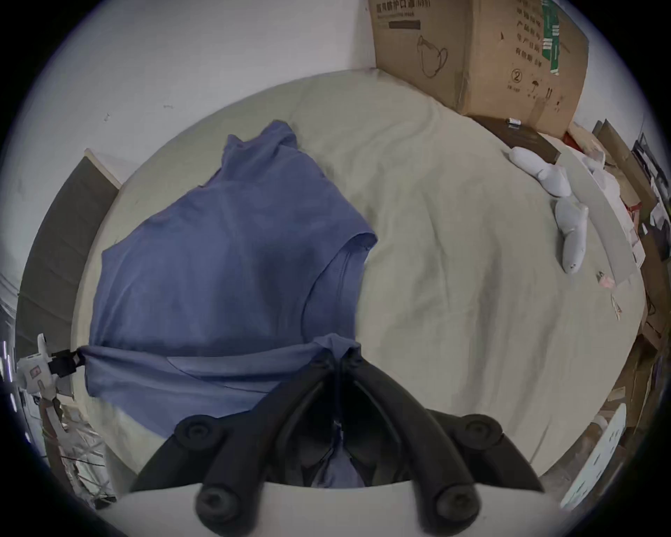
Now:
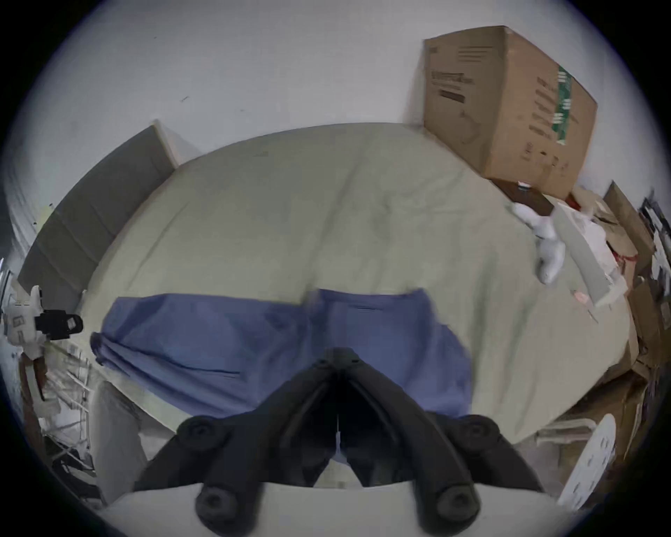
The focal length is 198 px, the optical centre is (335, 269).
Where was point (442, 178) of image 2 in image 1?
[405, 122]
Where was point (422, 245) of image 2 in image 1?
[376, 249]
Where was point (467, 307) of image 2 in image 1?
[456, 360]
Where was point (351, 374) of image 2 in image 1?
on the gripper
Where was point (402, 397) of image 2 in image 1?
on the gripper
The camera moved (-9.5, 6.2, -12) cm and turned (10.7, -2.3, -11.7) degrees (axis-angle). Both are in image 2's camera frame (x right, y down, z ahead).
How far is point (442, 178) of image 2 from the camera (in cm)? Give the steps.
In image 1: (405, 122)
Lens distortion: too large to triangulate
Estimated depth ~ 42.6 cm
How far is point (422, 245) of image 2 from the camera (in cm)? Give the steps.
In image 1: (376, 249)
Lens distortion: small
Without the rotation = (376, 249) rotated by (-10.7, 2.3, 11.7) degrees = (384, 295)
Parallax in y = 295 - 245 = 50 px
Pixels from centre = 295 - 269 = 26 px
Depth = (focal length * move down - pixels from centre * move ahead) / parallax = (198 * 6.2 - 26 * (-12)) / 50 = (1227.6 - (-312)) / 50 = 1539.6 / 50 = 30.8 cm
